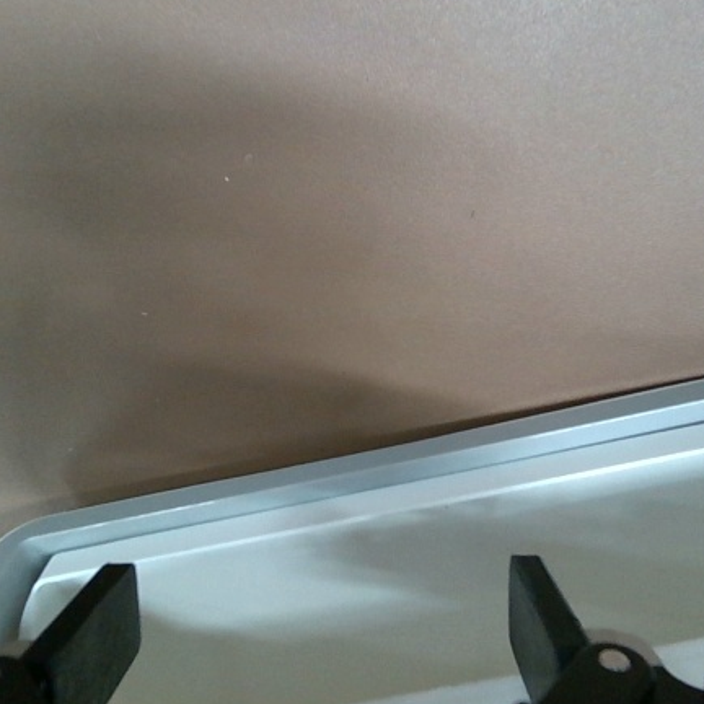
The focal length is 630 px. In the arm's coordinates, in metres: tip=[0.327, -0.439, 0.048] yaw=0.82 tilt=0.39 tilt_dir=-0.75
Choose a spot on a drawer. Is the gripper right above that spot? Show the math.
Drawer: pixel (413, 473)
Where the gripper would land: (334, 468)
Error right in the picture ≈ 0.025 m
Error up in the picture ≈ -0.002 m
Picture right, in the arm's axes = (cos(yaw), sin(yaw)) = (cos(0.82), sin(0.82)) = (0.682, 0.731)
Picture up, in the arm's axes = (-sin(yaw), cos(yaw)) = (-0.731, 0.682)
Move = error right × picture right + error up × picture up = 0.025 × (0.682, 0.731) + (-0.002) × (-0.731, 0.682) = (0.019, 0.017) m
New position = tip + move = (0.327, -0.439) + (0.019, 0.017) = (0.346, -0.422) m
Distance to move = √(0.019² + 0.017²) = 0.025 m
Lined up (within 0.02 m)? 0.025 ≥ 0.02, so no
